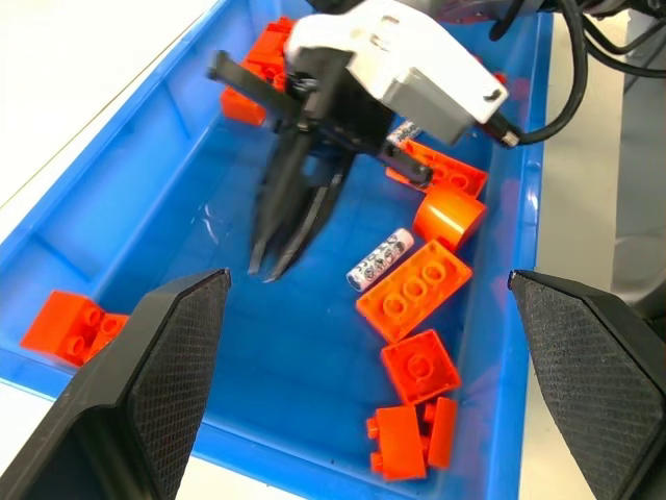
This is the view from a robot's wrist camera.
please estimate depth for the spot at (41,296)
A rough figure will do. About 19 centimeters from the camera.
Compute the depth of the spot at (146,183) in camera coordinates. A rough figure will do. It's 25 centimeters away.
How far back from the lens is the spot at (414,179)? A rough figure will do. Depth: 23 centimeters.
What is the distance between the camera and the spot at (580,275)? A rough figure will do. It's roughly 25 centimeters from the lens.
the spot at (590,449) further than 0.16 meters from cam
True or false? false
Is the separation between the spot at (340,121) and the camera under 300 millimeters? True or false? true
